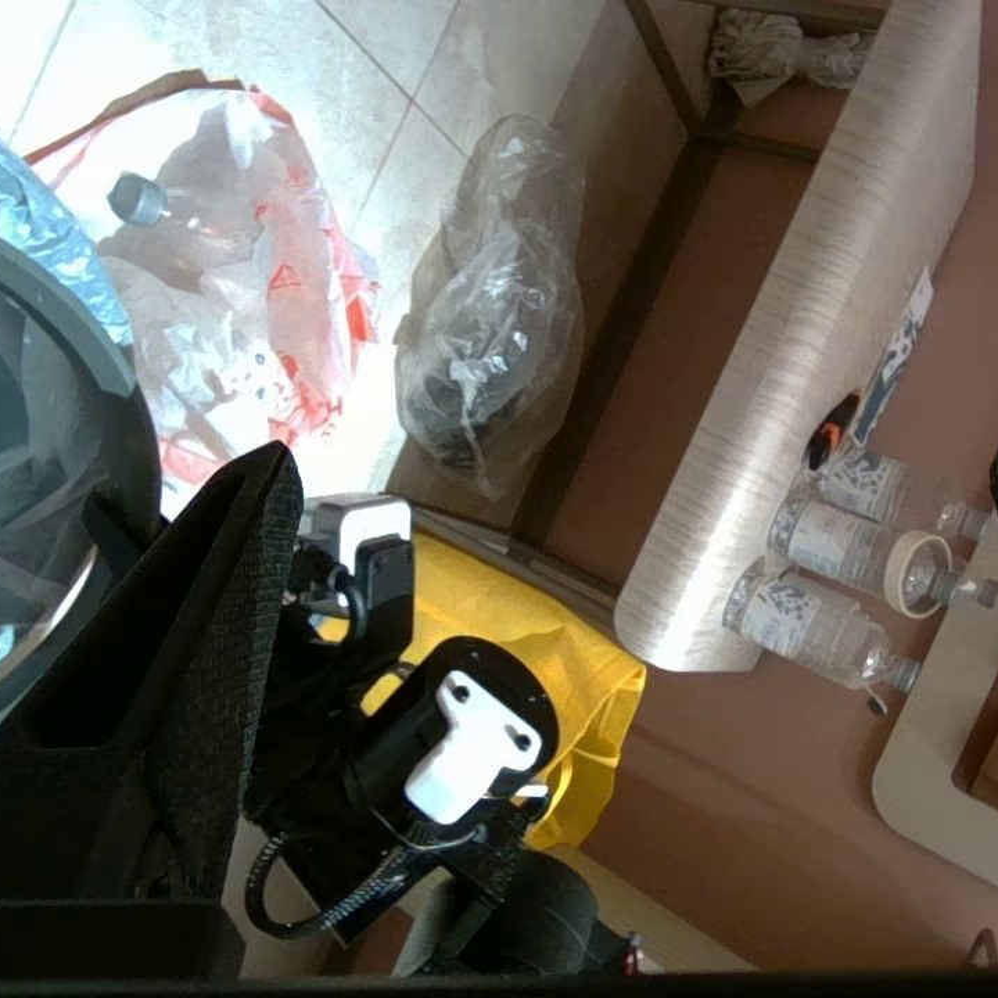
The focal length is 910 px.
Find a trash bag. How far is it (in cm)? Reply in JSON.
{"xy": [489, 351], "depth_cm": 85.3}
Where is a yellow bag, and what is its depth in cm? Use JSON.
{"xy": [471, 600], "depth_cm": 86.8}
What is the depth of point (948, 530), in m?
0.873
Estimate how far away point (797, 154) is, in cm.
118.6
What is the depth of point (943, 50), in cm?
77.5
